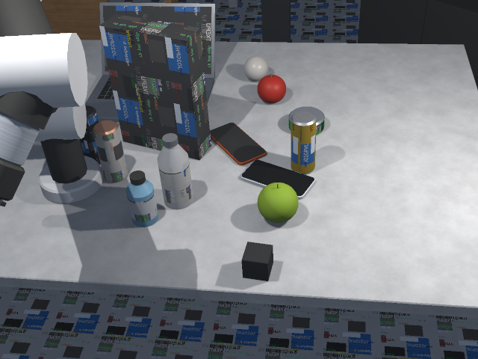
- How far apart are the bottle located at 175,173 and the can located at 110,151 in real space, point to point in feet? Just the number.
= 0.6
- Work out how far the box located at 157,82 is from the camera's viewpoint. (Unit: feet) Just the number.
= 4.4
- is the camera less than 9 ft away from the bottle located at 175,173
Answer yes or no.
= Yes.
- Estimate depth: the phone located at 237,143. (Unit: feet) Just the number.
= 4.8
